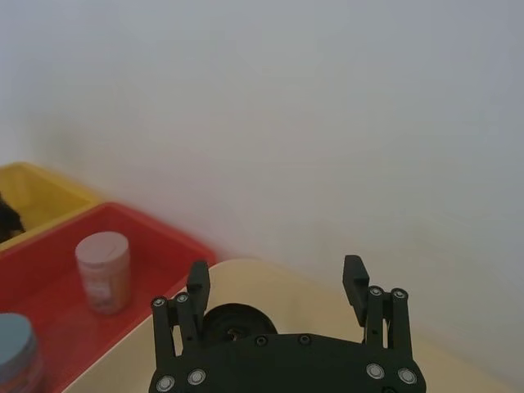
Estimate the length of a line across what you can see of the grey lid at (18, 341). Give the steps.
Real size ≈ 4.1 cm
Edges: (18, 314), (18, 373)
Size in pixels = 373 − 314 = 59 px
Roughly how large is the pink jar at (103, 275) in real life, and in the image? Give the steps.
Real size ≈ 8.7 cm
Edges: (100, 233), (107, 313)
Size in pixels = √((107 − 100)² + (313 − 233)²) = 80 px
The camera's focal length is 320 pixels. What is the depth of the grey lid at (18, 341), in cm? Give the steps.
Depth = focal length × real size ÷ size in pixels = 320 × 4.1 ÷ 59 = 22.2 cm
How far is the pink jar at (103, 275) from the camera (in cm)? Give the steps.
Depth = focal length × real size ÷ size in pixels = 320 × 8.7 ÷ 80 = 34.8 cm
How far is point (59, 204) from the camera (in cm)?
44.8
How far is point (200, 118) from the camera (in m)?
0.33
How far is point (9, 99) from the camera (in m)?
0.46
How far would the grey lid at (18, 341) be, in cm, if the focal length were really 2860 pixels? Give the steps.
Depth = focal length × real size ÷ size in pixels = 2860 × 4.1 ÷ 59 = 198.7 cm
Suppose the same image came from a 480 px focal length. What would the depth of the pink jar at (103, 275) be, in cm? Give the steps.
Depth = focal length × real size ÷ size in pixels = 480 × 8.7 ÷ 80 = 52.2 cm
